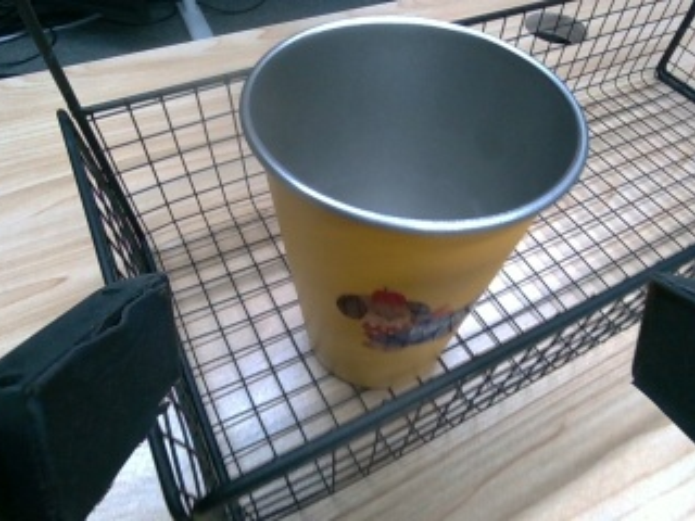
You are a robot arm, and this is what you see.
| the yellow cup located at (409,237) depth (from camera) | 9.6 centimetres. |
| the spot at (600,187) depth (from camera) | 26.0 centimetres. |
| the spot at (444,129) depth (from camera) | 16.1 centimetres. |
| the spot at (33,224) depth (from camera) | 23.6 centimetres. |
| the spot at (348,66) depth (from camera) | 14.7 centimetres. |
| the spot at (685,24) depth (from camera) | 30.5 centimetres. |
